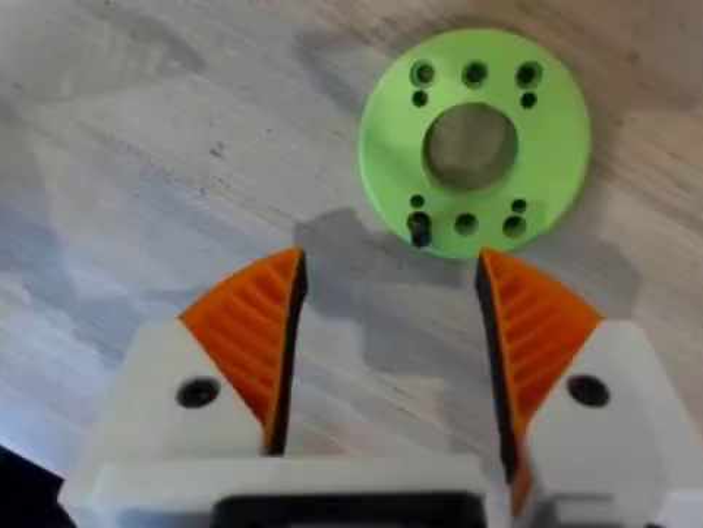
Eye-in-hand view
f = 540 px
1. Measure the straight-line distance from the spot at pixel (576, 131) to the spot at pixel (135, 150). Give it in inches. Round it.
8in
2. Which is at less depth: the spot at pixel (0, 220) or the lime-green disc at (473, 143)?
The lime-green disc at (473, 143)
3. What is the direct line distance between the spot at pixel (611, 206) and the spot at pixel (492, 40)? Give it in inches. Round it.
3in
